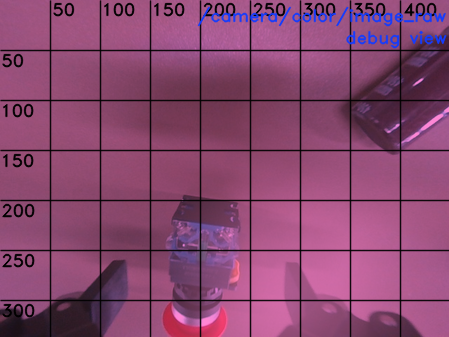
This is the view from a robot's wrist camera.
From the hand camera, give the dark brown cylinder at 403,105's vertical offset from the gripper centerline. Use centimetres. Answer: 9.2 up
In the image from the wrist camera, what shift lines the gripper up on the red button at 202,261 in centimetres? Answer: 0.1 left, 1.8 up
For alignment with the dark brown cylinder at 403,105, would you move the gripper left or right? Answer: right
